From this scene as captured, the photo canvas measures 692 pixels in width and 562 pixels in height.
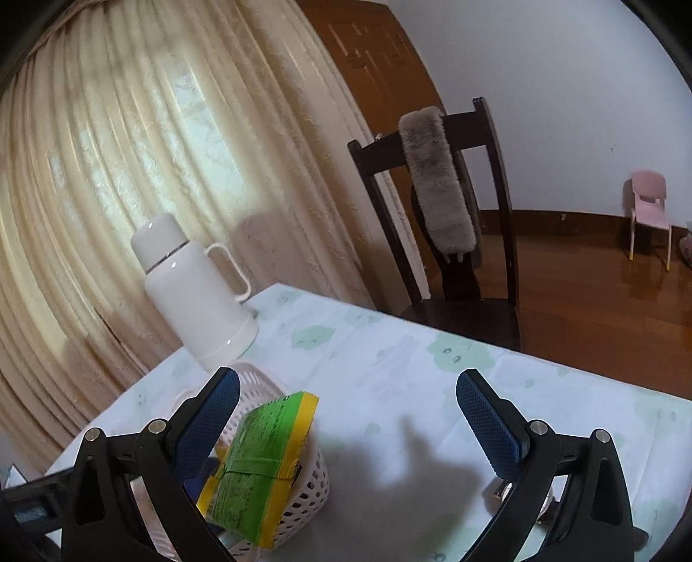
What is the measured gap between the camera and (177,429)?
65 mm

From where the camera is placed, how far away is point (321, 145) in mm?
1001

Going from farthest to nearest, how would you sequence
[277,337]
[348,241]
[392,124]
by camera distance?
[392,124] → [348,241] → [277,337]

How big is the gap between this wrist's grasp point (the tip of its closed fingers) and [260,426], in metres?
0.064

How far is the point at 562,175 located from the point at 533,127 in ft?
1.265

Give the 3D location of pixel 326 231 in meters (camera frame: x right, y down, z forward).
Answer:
(-0.086, -0.259, 1.115)

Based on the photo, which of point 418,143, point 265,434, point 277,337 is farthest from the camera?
point 418,143

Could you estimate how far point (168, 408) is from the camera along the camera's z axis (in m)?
0.328

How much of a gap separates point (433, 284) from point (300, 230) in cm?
96.0

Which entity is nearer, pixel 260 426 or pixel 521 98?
pixel 260 426

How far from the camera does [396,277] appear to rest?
3.996 ft

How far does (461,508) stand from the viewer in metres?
0.108

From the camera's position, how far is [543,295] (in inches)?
45.63

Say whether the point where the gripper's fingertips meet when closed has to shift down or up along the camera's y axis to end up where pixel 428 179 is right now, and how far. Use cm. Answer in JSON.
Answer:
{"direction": "up", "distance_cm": 30.8}

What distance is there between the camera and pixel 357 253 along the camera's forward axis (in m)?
1.255

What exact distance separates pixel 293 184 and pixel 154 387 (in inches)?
34.20

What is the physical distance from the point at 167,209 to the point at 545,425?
3.410 feet

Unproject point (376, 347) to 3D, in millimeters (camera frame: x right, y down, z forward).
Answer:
(31, 57, 274)

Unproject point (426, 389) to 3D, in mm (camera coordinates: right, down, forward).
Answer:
(65, 79, 202)

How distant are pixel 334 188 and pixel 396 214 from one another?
0.320 metres

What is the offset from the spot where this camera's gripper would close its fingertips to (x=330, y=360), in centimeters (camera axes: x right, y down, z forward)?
(-2.0, 3.8, 16.0)

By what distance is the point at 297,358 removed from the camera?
31.5 cm

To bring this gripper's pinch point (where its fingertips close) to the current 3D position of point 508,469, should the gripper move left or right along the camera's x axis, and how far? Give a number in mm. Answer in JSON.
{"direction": "right", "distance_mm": 49}

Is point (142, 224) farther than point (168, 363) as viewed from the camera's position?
Yes

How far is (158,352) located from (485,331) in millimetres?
1004

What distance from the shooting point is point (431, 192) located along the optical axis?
58.5 centimetres

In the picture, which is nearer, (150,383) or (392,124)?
(150,383)
